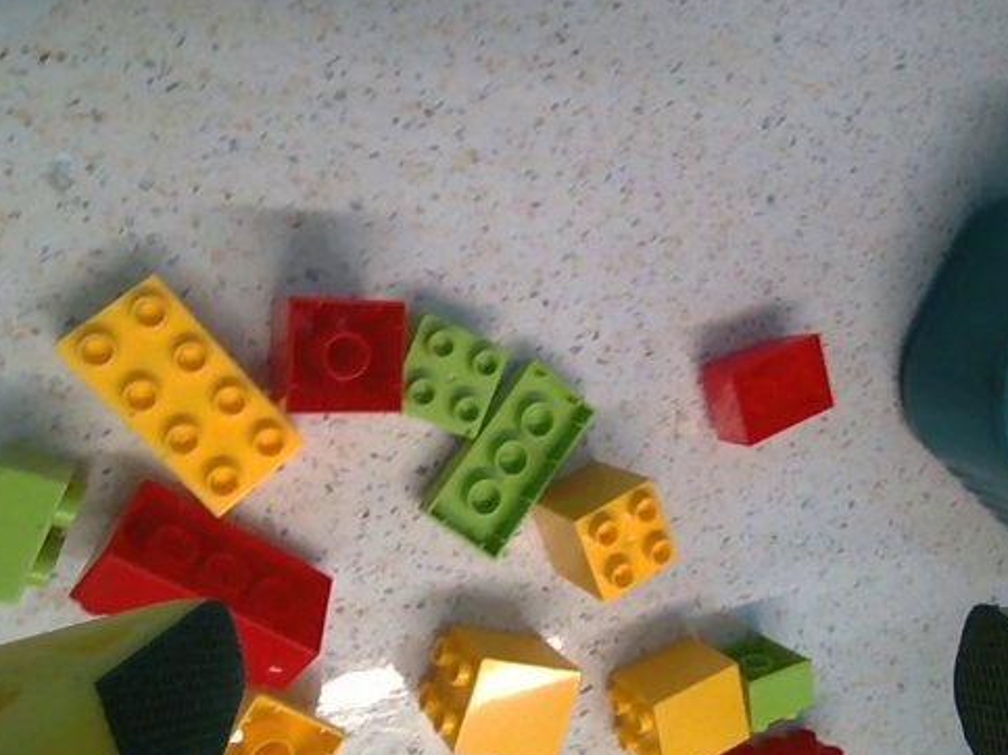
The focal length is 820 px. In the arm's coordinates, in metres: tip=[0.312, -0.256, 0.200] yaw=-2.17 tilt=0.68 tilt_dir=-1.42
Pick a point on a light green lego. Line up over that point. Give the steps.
Light green lego: at (17, 514)
Spot straight below the gripper: (300, 440)
Error right in the picture ≈ -0.072 m
Error up in the picture ≈ -0.009 m
Picture right, in the arm's axes = (cos(yaw), sin(yaw)) = (cos(-2.17), sin(-2.17)) = (-0.564, -0.826)
Picture up, in the arm's axes = (-sin(yaw), cos(yaw)) = (0.826, -0.564)
Move = error right × picture right + error up × picture up = -0.072 × (-0.564, -0.826) + (-0.009) × (0.826, -0.564) = (0.033, 0.065) m
Target = tip + move = (0.312, -0.256) + (0.033, 0.065) = (0.345, -0.191) m
Distance to move = √(0.033² + 0.065²) = 0.073 m
Lined up before moving (within 0.02 m)? 0.073 ≥ 0.02, so no
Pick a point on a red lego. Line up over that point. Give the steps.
Red lego: at (165, 551)
Spot straight below the gripper: (300, 440)
Error right in the picture ≈ -0.039 m
Error up in the picture ≈ -0.026 m
Picture right, in the arm's axes = (cos(yaw), sin(yaw)) = (cos(-2.17), sin(-2.17)) = (-0.564, -0.826)
Picture up, in the arm's axes = (-sin(yaw), cos(yaw)) = (0.826, -0.564)
Move = error right × picture right + error up × picture up = -0.039 × (-0.564, -0.826) + (-0.026) × (0.826, -0.564) = (0.001, 0.047) m
Target = tip + move = (0.312, -0.256) + (0.001, 0.047) = (0.313, -0.209) m
Distance to move = √(0.001² + 0.047²) = 0.047 m
Lined up before moving (within 0.02 m)? 0.047 ≥ 0.02, so no
